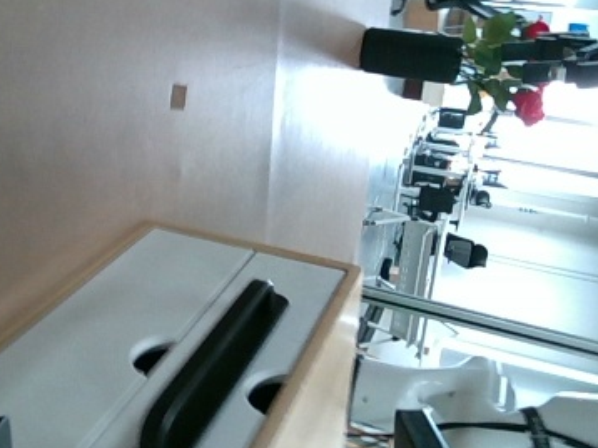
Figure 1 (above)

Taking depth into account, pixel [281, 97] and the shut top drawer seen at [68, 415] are 24.8 inches apart.
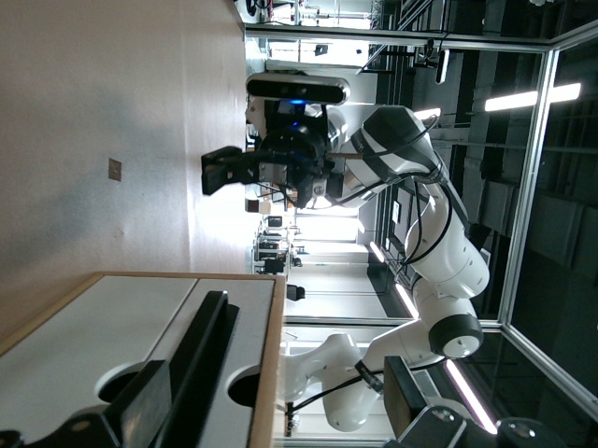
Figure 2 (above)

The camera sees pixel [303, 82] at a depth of 16.4 inches.
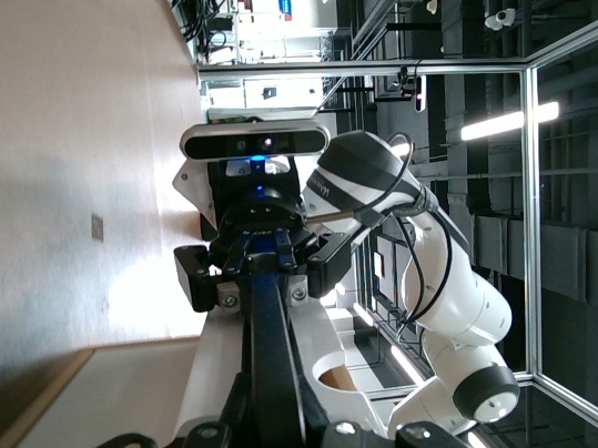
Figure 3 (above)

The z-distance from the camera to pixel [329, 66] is 56.2 inches.
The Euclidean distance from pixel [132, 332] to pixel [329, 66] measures 46.0 inches.
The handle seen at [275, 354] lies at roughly 5.6 inches from the camera.
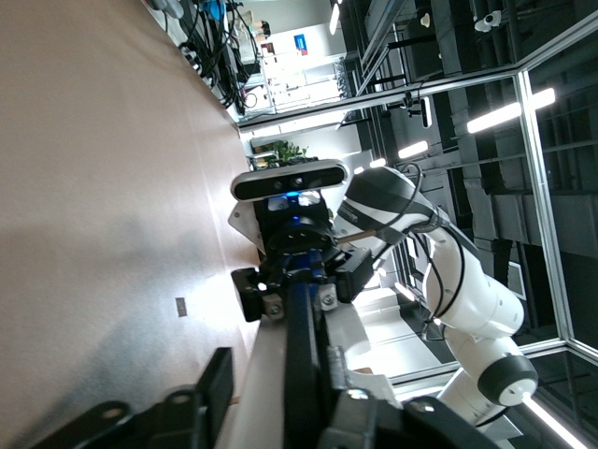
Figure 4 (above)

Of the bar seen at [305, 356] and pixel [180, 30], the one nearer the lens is the bar seen at [305, 356].
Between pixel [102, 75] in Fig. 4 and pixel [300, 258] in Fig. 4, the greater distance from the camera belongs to pixel [102, 75] in Fig. 4.
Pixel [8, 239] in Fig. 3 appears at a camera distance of 10.5 inches.
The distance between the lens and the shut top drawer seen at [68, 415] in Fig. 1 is 14.6 inches.
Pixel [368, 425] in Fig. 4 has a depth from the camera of 3.9 inches.
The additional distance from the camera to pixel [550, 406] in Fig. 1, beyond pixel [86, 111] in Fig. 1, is 21.4 inches.
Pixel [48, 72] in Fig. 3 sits 13.6 inches from the camera.
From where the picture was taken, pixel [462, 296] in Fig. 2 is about 28.2 inches away.
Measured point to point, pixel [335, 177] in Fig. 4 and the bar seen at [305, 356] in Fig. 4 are 7.0 inches apart.
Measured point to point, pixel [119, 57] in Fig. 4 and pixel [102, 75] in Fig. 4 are 2.8 inches apart.
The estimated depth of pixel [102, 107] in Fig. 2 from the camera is 15.6 inches.
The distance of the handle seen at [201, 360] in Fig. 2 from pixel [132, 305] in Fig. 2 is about 5.4 inches.
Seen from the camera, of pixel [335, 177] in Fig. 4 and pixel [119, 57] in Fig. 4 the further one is pixel [119, 57] in Fig. 4.
